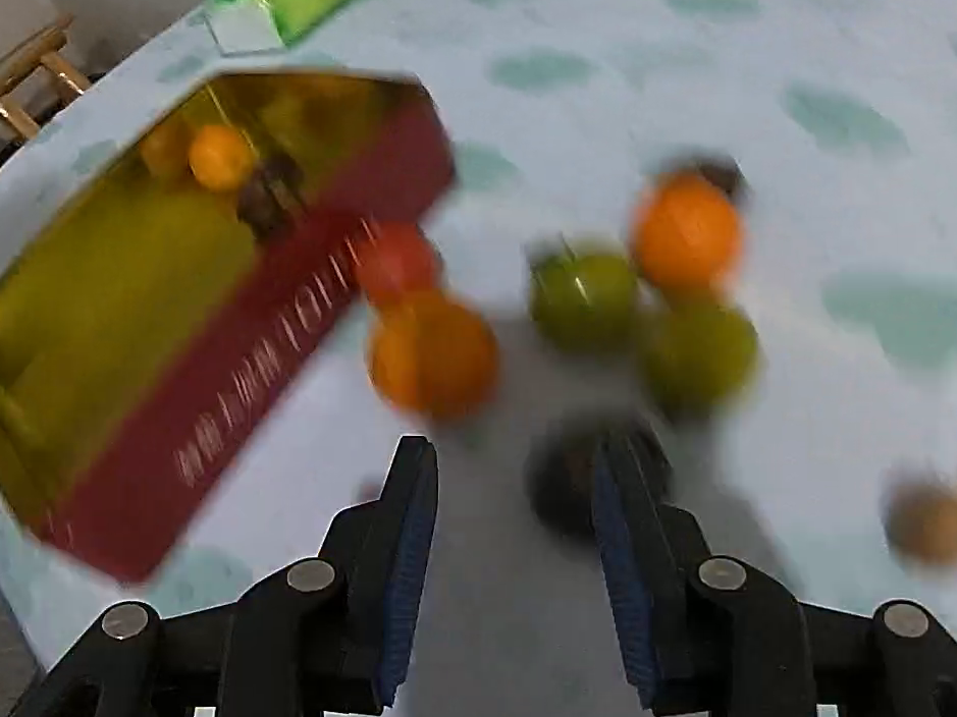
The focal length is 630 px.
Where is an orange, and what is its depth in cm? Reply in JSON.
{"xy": [431, 355], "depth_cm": 18.6}
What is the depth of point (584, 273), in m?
0.192
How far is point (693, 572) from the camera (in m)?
0.077
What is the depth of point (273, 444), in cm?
21.2
